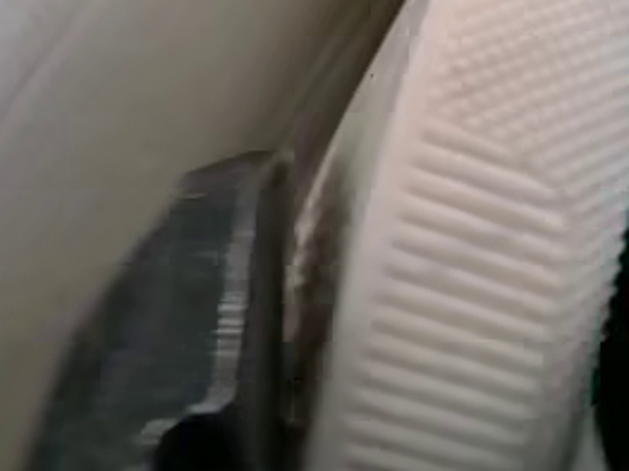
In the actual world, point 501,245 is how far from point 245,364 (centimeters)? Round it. 2 cm
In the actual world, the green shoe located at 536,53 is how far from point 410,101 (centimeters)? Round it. 1 cm
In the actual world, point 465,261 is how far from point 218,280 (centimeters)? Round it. 2 cm
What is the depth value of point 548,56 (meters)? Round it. 0.07 m
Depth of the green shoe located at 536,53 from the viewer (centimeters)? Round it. 7 cm
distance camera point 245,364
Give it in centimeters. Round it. 6 cm
